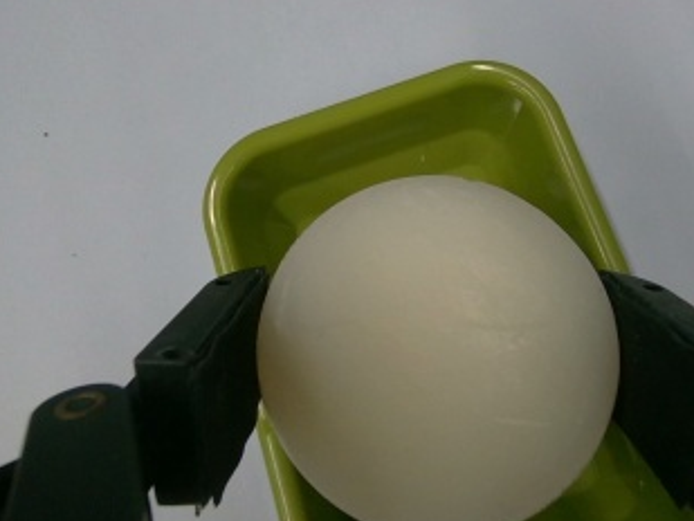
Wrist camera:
Prompt: Depth estimate for the small green tray near (x=378, y=138), please.
Response: around 13.1 cm

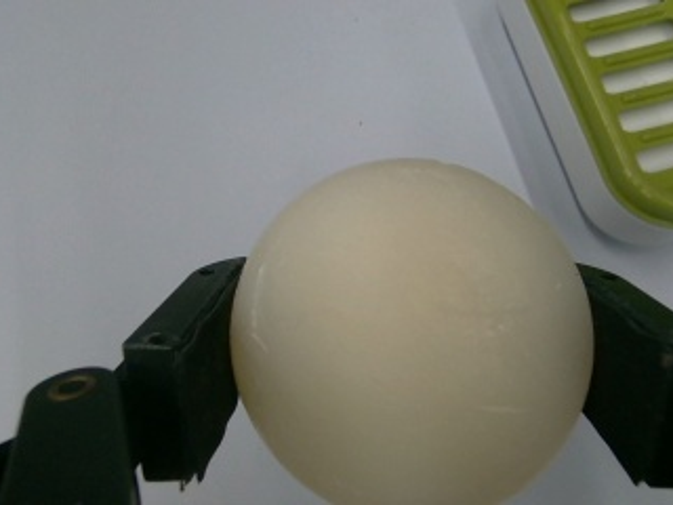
Prompt: Depth estimate for the spot at (x=287, y=26), please.
Response: around 20.4 cm

